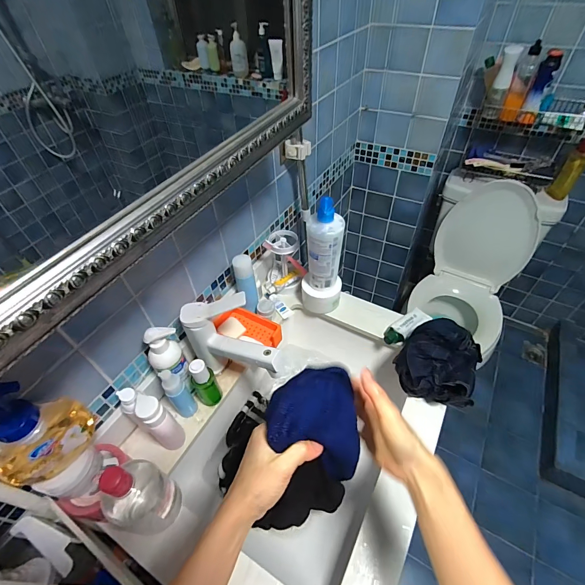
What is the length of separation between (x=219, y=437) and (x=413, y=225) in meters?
0.956

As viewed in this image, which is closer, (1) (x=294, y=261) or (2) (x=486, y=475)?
(1) (x=294, y=261)

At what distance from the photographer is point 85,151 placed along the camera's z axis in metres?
1.900

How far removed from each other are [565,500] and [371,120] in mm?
1495

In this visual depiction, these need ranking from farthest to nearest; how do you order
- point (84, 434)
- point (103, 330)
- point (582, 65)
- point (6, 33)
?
point (6, 33)
point (582, 65)
point (103, 330)
point (84, 434)

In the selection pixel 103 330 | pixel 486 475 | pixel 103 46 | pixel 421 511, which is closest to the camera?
pixel 421 511

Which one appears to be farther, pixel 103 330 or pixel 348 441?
pixel 103 330

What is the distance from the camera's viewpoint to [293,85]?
1.441ft

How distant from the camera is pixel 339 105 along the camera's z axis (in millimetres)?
872

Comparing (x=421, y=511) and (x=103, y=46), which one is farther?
(x=103, y=46)

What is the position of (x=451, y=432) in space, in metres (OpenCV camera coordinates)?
(0.655, 0.576, 1.326)

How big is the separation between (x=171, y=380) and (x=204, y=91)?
177.7 cm

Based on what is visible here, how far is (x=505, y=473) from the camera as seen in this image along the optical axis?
48.73 inches

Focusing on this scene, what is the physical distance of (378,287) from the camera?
1.470 m

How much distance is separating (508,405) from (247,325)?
1335 millimetres

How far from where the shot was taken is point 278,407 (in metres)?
0.369

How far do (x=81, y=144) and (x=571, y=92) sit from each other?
7.550 feet

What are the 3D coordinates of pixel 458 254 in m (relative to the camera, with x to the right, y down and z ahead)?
(0.699, -0.159, 1.358)

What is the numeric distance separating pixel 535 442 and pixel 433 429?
1106 mm

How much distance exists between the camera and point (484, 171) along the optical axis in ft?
4.025

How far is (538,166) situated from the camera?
1.165 meters

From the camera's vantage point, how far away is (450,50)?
2.660 feet

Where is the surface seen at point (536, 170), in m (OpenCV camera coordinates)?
(0.886, -0.443, 1.172)
